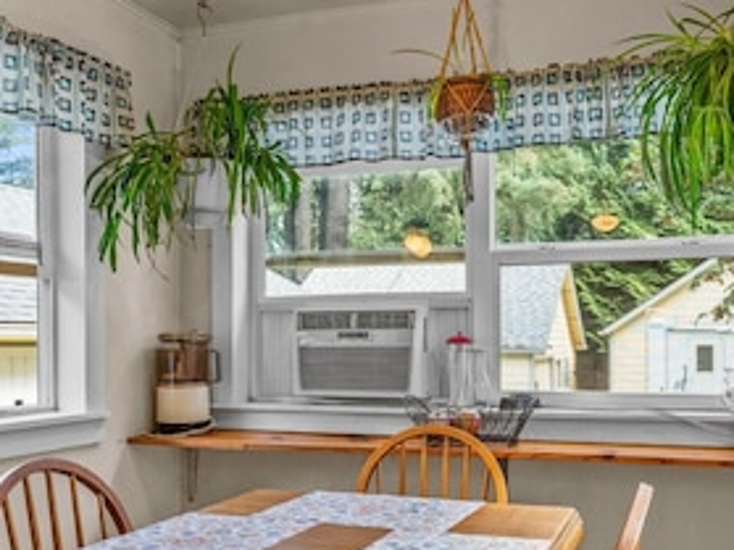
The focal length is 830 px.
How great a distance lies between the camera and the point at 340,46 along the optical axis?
304 cm

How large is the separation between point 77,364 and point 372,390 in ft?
3.24

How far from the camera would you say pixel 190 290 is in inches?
127

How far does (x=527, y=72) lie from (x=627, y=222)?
578 millimetres

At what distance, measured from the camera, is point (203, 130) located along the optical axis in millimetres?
2963

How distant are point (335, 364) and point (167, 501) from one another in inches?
31.6

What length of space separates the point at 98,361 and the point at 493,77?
5.16ft

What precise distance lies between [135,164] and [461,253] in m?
1.11

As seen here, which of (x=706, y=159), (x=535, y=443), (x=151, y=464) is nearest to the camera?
(x=706, y=159)

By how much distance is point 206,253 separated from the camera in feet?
10.6

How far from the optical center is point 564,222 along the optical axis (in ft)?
9.08

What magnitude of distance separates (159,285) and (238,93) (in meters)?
0.75

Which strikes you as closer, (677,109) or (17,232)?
(677,109)

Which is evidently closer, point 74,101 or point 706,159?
point 706,159

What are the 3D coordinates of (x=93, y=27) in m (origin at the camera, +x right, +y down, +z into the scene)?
(-0.87, -0.79, 2.92)

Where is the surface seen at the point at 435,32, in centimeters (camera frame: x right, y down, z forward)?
(24, -81, 291)

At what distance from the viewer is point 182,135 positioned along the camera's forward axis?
2.97 metres

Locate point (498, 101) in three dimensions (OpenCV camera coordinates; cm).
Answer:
(42, -53, 264)

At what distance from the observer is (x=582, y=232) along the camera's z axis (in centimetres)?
274

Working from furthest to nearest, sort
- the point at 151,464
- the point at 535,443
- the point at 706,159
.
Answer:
the point at 151,464 → the point at 535,443 → the point at 706,159

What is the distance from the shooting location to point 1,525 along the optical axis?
255 centimetres

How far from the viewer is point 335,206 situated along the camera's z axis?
3123 mm

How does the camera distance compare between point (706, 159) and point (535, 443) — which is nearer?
point (706, 159)
